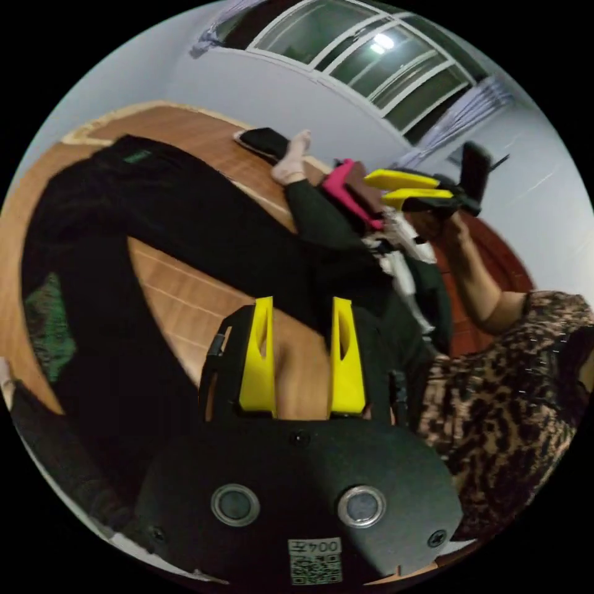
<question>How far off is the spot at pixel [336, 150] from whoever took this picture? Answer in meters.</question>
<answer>The spot at pixel [336, 150] sits about 1.67 meters away.</answer>
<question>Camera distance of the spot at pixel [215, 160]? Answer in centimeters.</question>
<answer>Roughly 54 centimeters.</answer>
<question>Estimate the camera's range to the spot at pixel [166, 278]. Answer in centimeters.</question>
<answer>It's roughly 31 centimeters from the lens.</answer>
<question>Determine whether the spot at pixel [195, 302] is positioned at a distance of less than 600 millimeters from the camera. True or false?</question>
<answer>true</answer>
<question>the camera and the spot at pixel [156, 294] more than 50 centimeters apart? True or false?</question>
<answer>false</answer>
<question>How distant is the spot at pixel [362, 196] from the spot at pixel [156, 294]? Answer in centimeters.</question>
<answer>Roughly 85 centimeters.</answer>
